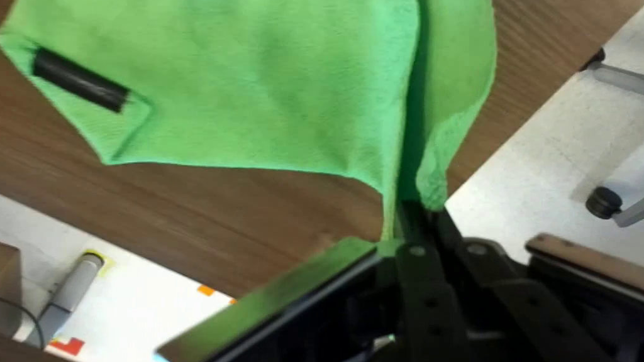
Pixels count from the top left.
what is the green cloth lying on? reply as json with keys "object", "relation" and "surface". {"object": "green cloth", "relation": "on", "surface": "brown wood-look surface"}
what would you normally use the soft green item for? wiping or drying things
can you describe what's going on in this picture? a gripper at the bottom of the view is at the edge of a bright green cloth, which is bunched up near the jaws and spread over a brown wood-look surface. a short black strip or cylinder sits at one corner of the cloth. around the surface there's a pale floor with some grey metal legs and a few bits of orange and red.
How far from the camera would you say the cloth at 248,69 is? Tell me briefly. Seen from the camera, the cloth at 248,69 lies at a depth of 24.6 cm.
